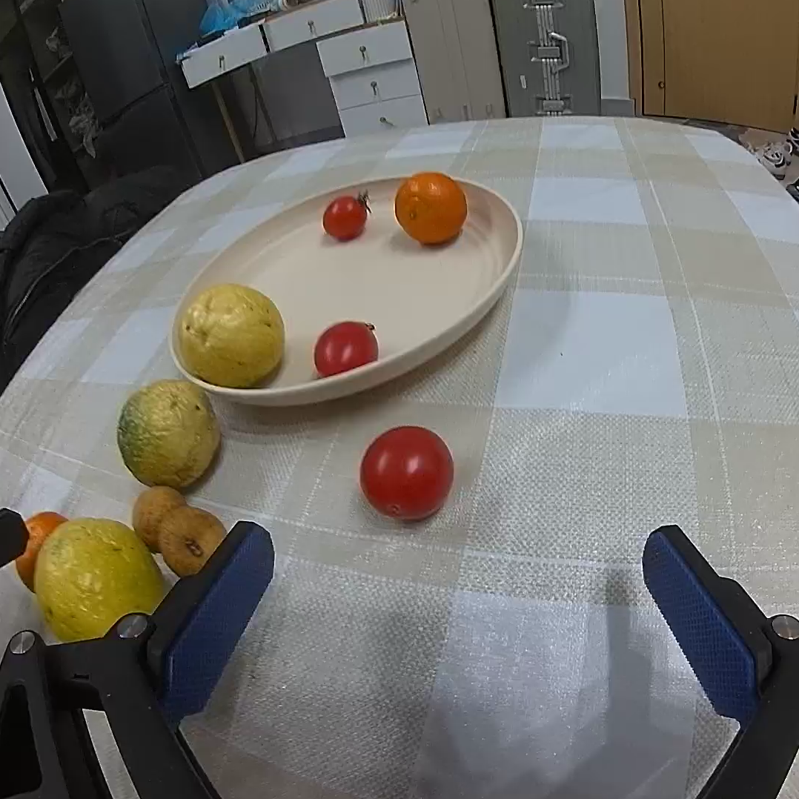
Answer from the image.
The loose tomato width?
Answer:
about 3.0 cm
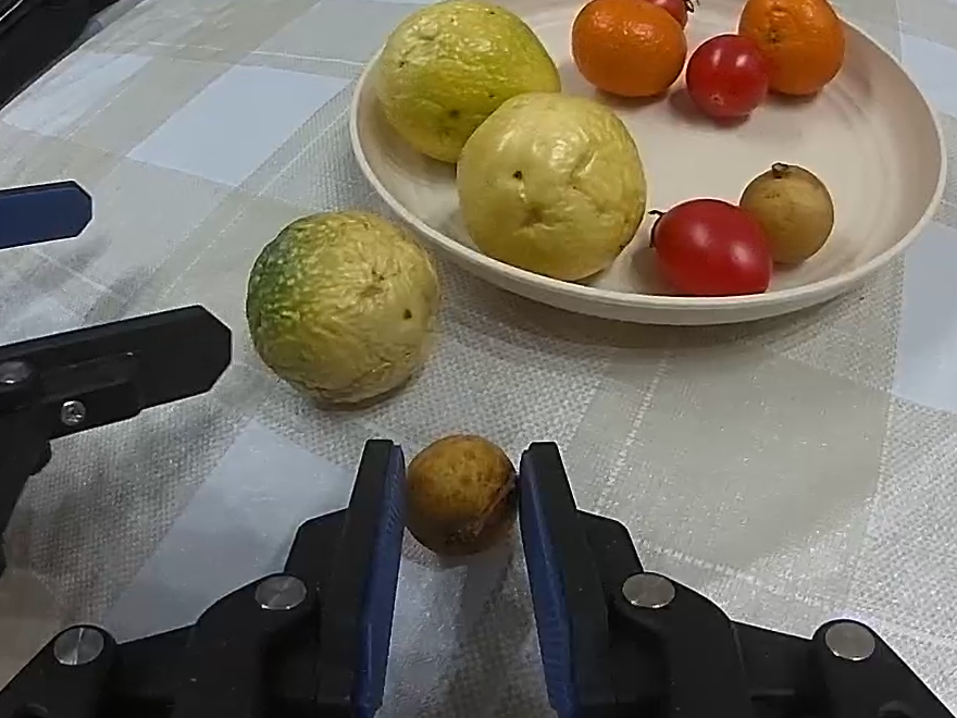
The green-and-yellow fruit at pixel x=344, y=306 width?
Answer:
about 4.5 cm
